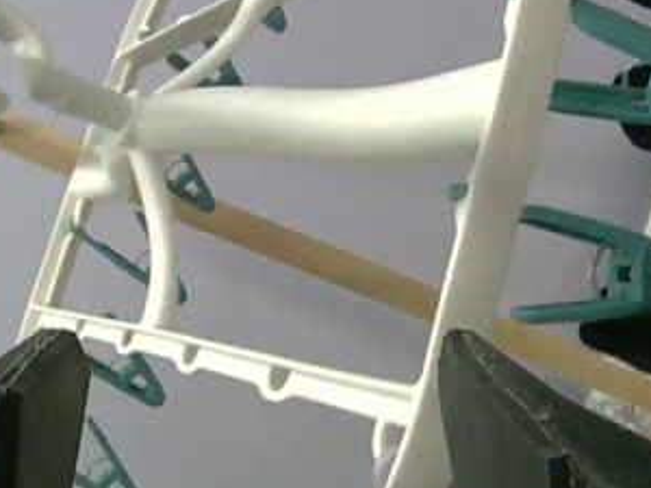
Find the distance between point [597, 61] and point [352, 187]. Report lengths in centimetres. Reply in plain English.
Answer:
The Euclidean distance from point [597, 61] to point [352, 187] measures 29.1 centimetres.
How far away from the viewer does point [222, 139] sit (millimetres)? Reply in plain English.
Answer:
Along the camera's viewing axis, point [222, 139] is 293 millimetres out.
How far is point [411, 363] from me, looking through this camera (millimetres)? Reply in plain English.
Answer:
The z-distance from the camera to point [411, 363] is 816 millimetres.
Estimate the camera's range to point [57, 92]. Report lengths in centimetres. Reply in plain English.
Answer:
In camera coordinates, point [57, 92] has a depth of 30.4 centimetres.
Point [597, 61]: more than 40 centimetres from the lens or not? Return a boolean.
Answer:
true
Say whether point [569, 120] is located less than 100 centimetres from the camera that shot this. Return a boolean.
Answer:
true
